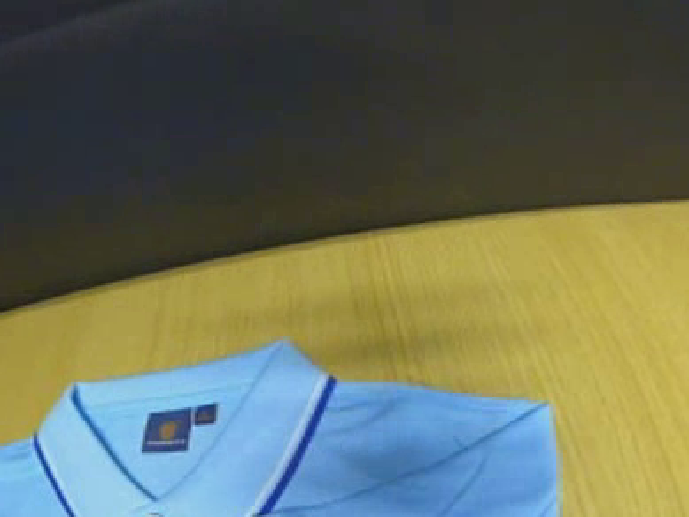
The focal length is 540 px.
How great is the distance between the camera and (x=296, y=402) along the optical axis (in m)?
0.29

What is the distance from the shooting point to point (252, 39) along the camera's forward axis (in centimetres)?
24.0

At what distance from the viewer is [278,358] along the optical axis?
320 millimetres

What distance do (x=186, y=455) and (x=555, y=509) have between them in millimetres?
206

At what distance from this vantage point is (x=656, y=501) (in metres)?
0.20

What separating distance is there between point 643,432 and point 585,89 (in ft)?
0.74

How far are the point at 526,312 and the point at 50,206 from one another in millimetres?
313

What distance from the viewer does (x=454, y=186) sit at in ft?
1.21

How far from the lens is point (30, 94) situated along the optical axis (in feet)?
0.77

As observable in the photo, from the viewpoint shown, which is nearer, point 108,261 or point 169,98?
point 169,98

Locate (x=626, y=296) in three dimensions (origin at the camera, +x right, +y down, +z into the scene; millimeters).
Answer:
(180, 14, 311)

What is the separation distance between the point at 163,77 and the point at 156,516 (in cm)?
27.2

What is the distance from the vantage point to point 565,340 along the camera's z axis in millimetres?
293

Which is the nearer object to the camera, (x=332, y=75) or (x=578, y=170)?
(x=332, y=75)

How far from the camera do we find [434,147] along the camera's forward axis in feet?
1.08

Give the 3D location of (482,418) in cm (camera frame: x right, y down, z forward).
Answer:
(7.3, 9.1, 26.1)

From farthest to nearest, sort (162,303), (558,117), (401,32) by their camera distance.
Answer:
(162,303) → (558,117) → (401,32)

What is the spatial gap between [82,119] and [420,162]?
0.672 feet

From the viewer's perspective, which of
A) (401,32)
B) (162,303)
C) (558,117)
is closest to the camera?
(401,32)

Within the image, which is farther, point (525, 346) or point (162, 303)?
point (162, 303)

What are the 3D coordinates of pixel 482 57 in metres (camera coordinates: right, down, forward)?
(0.074, -0.132, 0.262)

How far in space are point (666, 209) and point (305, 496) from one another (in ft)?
1.20

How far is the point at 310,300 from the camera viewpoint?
1.177ft
